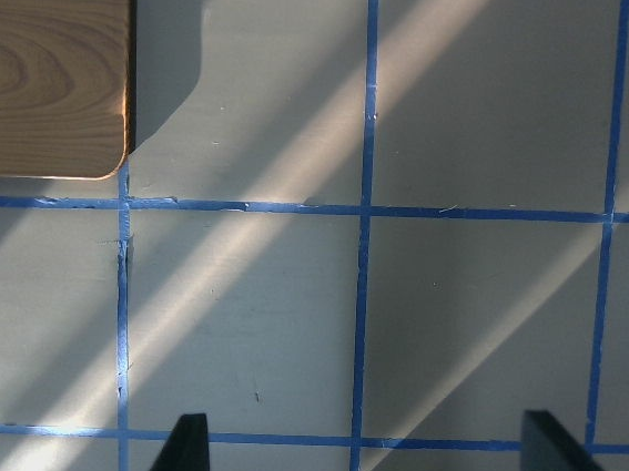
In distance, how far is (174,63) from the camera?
1.643 feet

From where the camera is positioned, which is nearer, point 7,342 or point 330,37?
point 330,37

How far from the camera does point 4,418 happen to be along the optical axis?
0.535 metres

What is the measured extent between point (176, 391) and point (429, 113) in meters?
0.378

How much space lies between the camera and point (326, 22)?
0.494 metres

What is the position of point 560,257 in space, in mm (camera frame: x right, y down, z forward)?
(245, 22, 507)

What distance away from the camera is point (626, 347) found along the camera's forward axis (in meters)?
0.512

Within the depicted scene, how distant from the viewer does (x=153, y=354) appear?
0.525 m

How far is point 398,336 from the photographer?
1.696ft

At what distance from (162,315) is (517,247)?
36.2cm

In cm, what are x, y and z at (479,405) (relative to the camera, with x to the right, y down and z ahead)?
(16.9, 17.3, 52.0)

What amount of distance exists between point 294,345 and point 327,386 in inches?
2.14

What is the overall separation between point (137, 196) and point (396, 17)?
30.8 centimetres

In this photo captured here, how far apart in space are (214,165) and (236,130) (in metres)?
0.041

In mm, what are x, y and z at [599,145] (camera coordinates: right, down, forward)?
(279, -88, 497)

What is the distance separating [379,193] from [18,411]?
0.434m

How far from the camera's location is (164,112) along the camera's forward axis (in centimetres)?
50.5

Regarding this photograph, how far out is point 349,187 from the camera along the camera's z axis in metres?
0.506

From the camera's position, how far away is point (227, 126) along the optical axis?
0.505 metres
